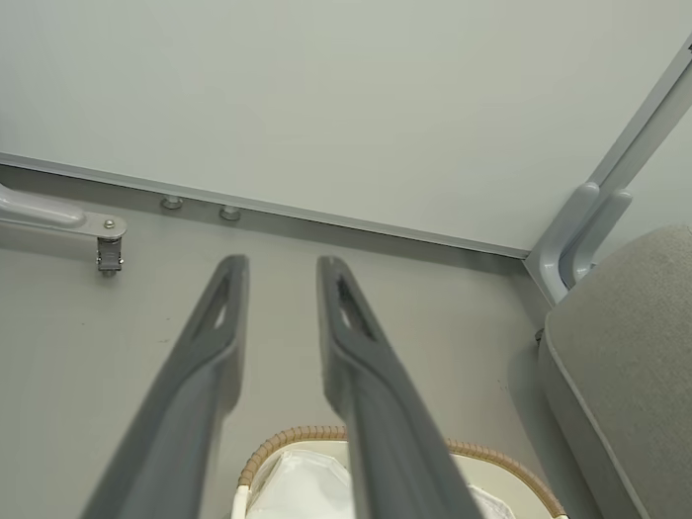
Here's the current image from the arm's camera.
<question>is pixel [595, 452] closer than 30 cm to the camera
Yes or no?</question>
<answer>No</answer>
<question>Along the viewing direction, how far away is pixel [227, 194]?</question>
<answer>The camera is 76 cm from pixel [227, 194].</answer>
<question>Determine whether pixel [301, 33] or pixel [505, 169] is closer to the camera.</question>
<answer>Pixel [301, 33], I think.</answer>
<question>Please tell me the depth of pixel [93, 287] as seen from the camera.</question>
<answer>It's 64 cm away.</answer>
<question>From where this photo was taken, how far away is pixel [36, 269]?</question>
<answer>Estimated at 62 cm.</answer>
